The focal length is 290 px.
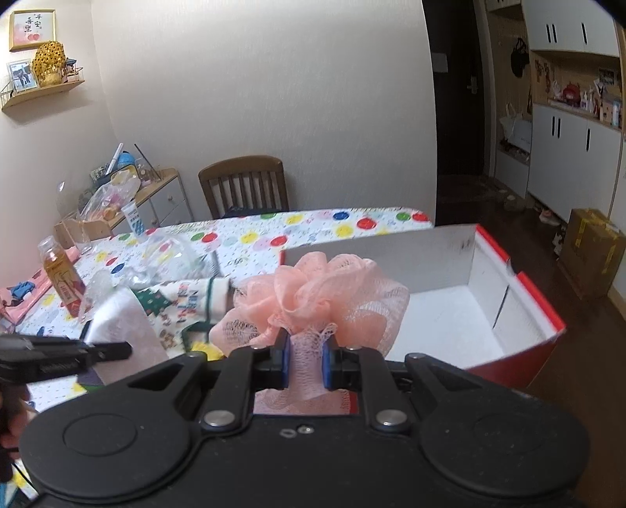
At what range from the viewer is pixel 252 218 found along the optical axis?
73.6 cm

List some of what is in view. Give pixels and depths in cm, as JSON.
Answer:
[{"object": "pink puff", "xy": [321, 296], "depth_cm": 13.1}]

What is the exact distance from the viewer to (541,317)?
218 mm

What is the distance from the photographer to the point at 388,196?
135.2 cm

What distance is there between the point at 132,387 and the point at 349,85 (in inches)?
51.72

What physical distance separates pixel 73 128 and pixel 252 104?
34.59 inches

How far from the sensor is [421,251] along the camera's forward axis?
377 mm

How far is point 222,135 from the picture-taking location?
1.236 meters

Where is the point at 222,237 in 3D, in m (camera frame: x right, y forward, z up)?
(-0.200, 0.671, 0.067)

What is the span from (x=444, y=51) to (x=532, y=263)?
2106mm

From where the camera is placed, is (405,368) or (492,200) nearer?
(405,368)

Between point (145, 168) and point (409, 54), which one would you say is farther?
point (145, 168)

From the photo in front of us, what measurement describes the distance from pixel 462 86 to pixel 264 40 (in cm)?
222.6

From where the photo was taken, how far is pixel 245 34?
953 mm

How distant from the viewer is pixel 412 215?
0.623 metres

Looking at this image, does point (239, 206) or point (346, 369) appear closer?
point (346, 369)

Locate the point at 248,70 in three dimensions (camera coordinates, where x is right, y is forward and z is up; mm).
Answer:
(-257, 1056, 859)

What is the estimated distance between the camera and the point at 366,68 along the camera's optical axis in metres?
1.020
